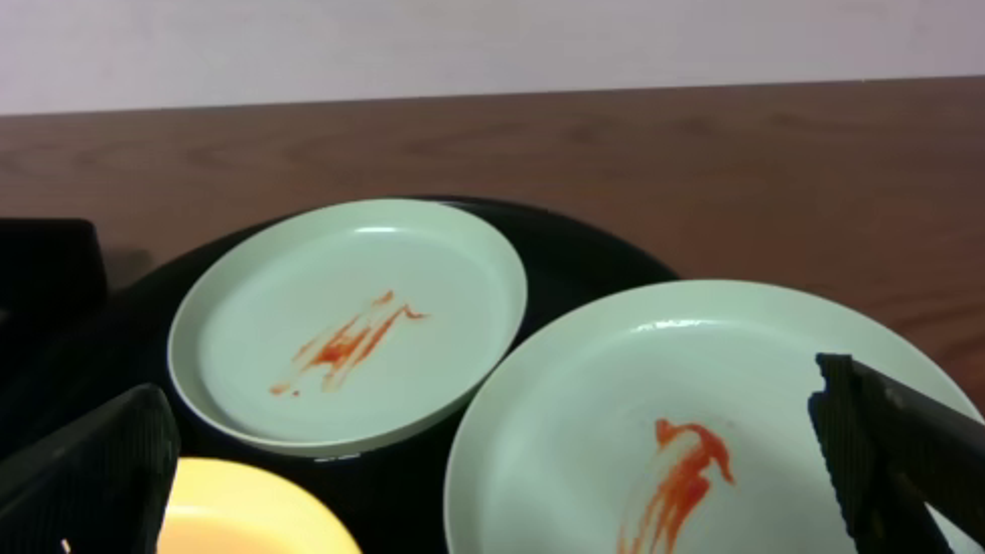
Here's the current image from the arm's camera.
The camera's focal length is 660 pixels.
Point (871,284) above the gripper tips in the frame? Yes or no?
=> Yes.
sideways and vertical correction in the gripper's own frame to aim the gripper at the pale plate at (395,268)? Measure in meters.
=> It's 0.051 meters to the left and 0.136 meters down.
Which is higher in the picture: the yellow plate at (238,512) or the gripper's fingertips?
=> The gripper's fingertips are higher in the picture.
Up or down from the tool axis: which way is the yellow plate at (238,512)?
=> The gripper should go down.
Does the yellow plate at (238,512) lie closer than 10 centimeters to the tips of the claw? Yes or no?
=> No
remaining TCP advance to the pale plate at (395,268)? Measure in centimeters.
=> Roughly 26.5 centimeters ahead of the tips.
